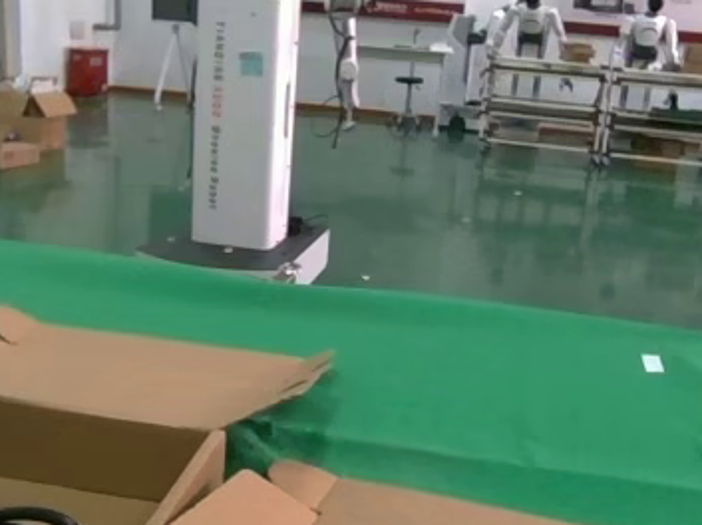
Which is farther from the spot the photo was taken from, the spot at pixel x=34, y=44 or the spot at pixel x=533, y=460?
=> The spot at pixel x=34, y=44
Work out how far the spot at pixel x=661, y=285 is from the camera's viewpoint. Roughly is fine.
=> 3.5 meters
Camera distance of the spot at pixel x=541, y=112? Roughly is fine.
=> 6.2 meters
please estimate depth for the spot at pixel x=50, y=211
Roughly is fine.
=> 4.0 meters
How far off is the spot at pixel x=633, y=253 from whoever took this picture? Roughly is fine.
=> 3.9 meters
How far away does the spot at pixel x=325, y=506 sit from the point where this was shot? Roughly is fine.
=> 0.5 meters
